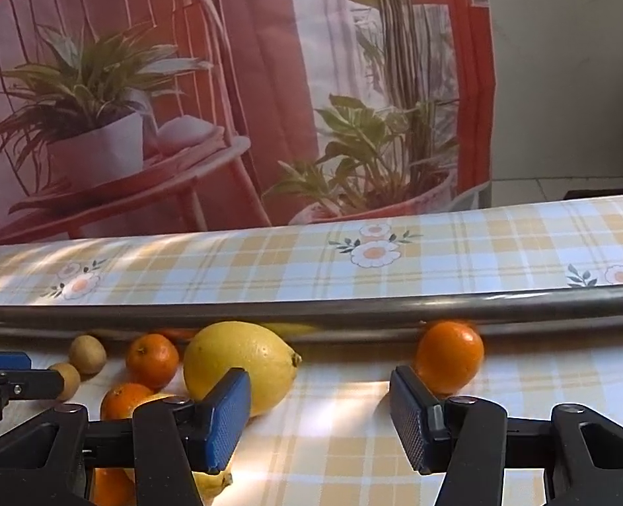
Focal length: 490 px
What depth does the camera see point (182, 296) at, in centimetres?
Close to 37.6 centimetres.

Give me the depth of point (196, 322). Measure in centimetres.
Close to 30.9 centimetres.

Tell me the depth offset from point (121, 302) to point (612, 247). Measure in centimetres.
I'd say -5.7 centimetres.

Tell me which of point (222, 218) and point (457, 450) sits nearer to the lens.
Point (457, 450).

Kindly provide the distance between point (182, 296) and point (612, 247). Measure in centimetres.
About 33.7 centimetres, straight-line.

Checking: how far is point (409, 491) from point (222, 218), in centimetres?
roughly 60.5 centimetres

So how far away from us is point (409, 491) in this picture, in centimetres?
That's 21.3 centimetres.

